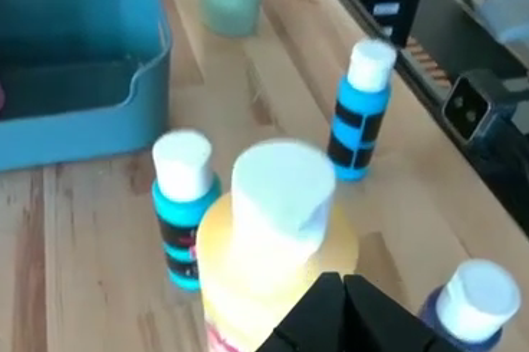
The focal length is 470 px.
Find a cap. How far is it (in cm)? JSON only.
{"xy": [479, 296], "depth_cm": 17.9}
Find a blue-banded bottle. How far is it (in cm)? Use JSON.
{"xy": [186, 184], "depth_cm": 21.5}
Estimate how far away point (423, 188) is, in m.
0.355
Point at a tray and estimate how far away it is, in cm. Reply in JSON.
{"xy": [71, 25], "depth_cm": 37.7}
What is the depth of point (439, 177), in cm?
36.3
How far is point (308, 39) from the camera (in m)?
0.475
